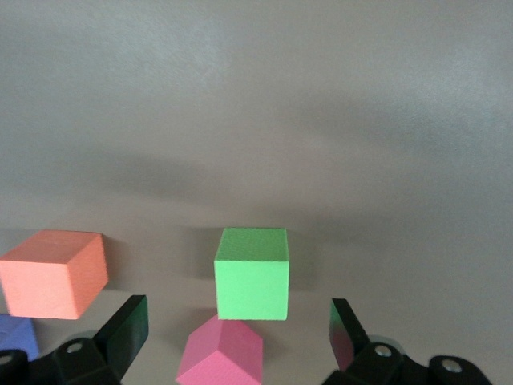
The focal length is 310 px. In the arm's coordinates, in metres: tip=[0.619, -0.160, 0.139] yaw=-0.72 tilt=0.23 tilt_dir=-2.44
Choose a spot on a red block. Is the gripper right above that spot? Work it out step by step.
Red block: at (220, 354)
Spot straight below the gripper: (253, 213)
Gap right in the image ~ -0.031 m
Gap up in the image ~ -0.120 m
Image right, in the arm's axes = (cos(yaw), sin(yaw)) = (cos(-0.72), sin(-0.72)) = (0.752, -0.659)
Image up, in the arm's axes = (-sin(yaw), cos(yaw)) = (0.659, 0.752)
Move = gap right * image right + gap up * image up = -0.031 * (0.752, -0.659) + (-0.120) * (0.659, 0.752) = (-0.102, -0.070) m
New position = tip + move = (0.619, -0.160) + (-0.102, -0.070) = (0.517, -0.230) m
Distance to move = sqrt((-0.102)**2 + (-0.070)**2) = 0.124 m
Lined up (within 0.02 m)? 0.124 >= 0.02, so no
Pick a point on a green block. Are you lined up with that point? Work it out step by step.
Green block: at (252, 273)
Spot straight below the gripper: (253, 213)
Gap right in the image ~ 0.002 m
Gap up in the image ~ -0.028 m
Image right, in the arm's axes = (cos(yaw), sin(yaw)) = (cos(-0.72), sin(-0.72)) = (0.752, -0.659)
Image up, in the arm's axes = (-sin(yaw), cos(yaw)) = (0.659, 0.752)
Move = gap right * image right + gap up * image up = 0.002 * (0.752, -0.659) + (-0.028) * (0.659, 0.752) = (-0.017, -0.022) m
New position = tip + move = (0.619, -0.160) + (-0.017, -0.022) = (0.602, -0.182) m
Distance to move = sqrt((-0.017)**2 + (-0.022)**2) = 0.028 m
Lined up (within 0.02 m)? 0.028 >= 0.02, so no
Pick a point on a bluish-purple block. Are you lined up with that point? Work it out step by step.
Bluish-purple block: at (16, 337)
Spot straight below the gripper: (253, 213)
Gap right in the image ~ -0.266 m
Gap up in the image ~ -0.140 m
Image right, in the arm's axes = (cos(yaw), sin(yaw)) = (cos(-0.72), sin(-0.72)) = (0.752, -0.659)
Image up, in the arm's axes = (-sin(yaw), cos(yaw)) = (0.659, 0.752)
Move = gap right * image right + gap up * image up = -0.266 * (0.752, -0.659) + (-0.140) * (0.659, 0.752) = (-0.292, 0.070) m
New position = tip + move = (0.619, -0.160) + (-0.292, 0.070) = (0.327, -0.090) m
Distance to move = sqrt((-0.292)**2 + 0.070**2) = 0.300 m
Lined up (within 0.02 m)? 0.300 >= 0.02, so no
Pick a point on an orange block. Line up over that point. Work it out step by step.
Orange block: at (54, 273)
Spot straight below the gripper: (253, 213)
Gap right in the image ~ -0.168 m
Gap up in the image ~ -0.032 m
Image right, in the arm's axes = (cos(yaw), sin(yaw)) = (cos(-0.72), sin(-0.72)) = (0.752, -0.659)
Image up, in the arm's axes = (-sin(yaw), cos(yaw)) = (0.659, 0.752)
Move = gap right * image right + gap up * image up = -0.168 * (0.752, -0.659) + (-0.032) * (0.659, 0.752) = (-0.147, 0.087) m
New position = tip + move = (0.619, -0.160) + (-0.147, 0.087) = (0.472, -0.073) m
Distance to move = sqrt((-0.147)**2 + 0.087**2) = 0.171 m
Lined up before the move (within 0.02 m)? 0.171 >= 0.02, so no
